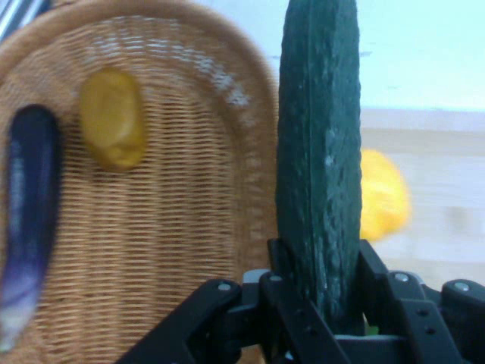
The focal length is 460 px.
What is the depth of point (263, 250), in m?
0.36
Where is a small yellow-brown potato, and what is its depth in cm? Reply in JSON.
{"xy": [114, 117], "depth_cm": 36.4}
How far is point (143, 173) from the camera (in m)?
0.41
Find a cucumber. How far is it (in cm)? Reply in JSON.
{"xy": [318, 152], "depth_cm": 15.3}
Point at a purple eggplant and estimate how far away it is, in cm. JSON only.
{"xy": [30, 221], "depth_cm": 36.1}
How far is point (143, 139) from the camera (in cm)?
38.4
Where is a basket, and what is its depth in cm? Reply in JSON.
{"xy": [190, 227], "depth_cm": 39.1}
